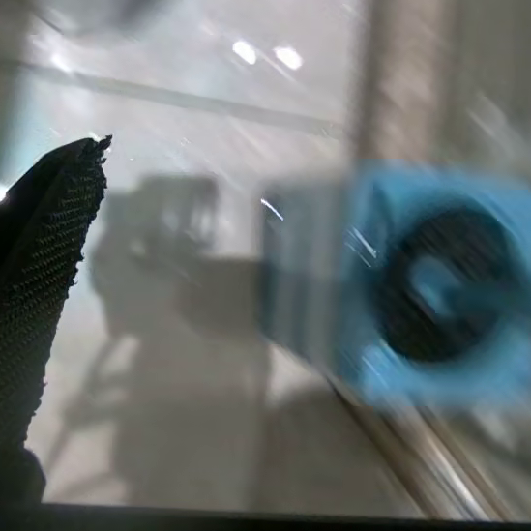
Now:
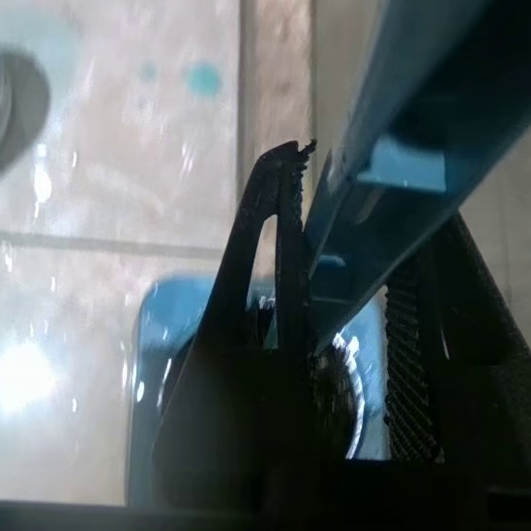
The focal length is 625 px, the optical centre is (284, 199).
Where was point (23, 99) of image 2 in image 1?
out of view
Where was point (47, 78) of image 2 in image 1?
out of view
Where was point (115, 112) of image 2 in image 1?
out of view
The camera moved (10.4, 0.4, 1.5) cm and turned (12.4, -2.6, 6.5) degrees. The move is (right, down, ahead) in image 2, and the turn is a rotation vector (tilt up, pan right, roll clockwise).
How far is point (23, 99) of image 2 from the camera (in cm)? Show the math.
In image 1: out of view, so can't triangulate
Depth by eye ~ 43.7 cm
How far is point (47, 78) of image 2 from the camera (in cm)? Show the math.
In image 1: out of view, so can't triangulate
Depth by eye ~ 44.5 cm
